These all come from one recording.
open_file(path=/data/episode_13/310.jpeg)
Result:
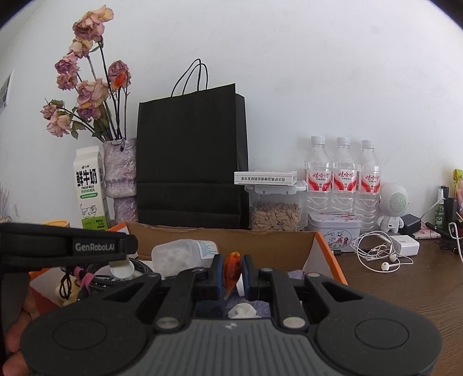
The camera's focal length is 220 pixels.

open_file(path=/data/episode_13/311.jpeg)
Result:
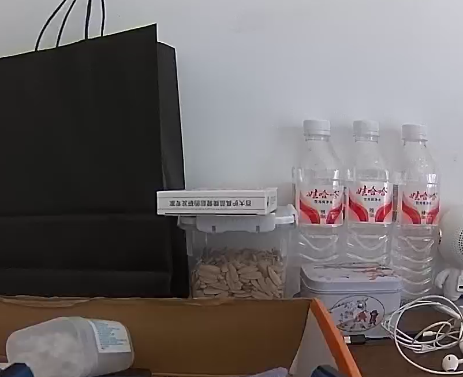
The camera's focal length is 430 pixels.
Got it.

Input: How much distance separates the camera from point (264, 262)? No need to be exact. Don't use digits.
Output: forty-four centimetres
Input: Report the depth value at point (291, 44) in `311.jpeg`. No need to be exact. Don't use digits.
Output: fifty-four centimetres
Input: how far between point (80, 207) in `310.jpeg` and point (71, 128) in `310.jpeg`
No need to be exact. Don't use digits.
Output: twenty-one centimetres
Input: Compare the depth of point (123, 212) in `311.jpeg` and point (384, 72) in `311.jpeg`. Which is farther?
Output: point (384, 72) in `311.jpeg`
